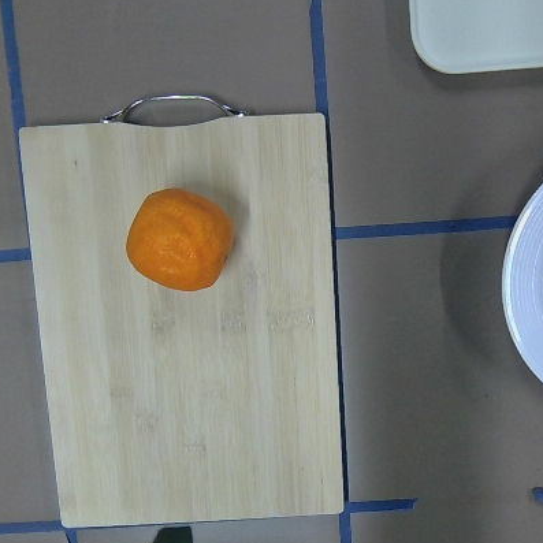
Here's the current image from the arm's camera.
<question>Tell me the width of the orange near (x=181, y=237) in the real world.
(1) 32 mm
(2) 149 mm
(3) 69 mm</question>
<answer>(3) 69 mm</answer>
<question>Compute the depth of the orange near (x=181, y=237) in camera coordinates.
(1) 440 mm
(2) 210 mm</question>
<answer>(1) 440 mm</answer>
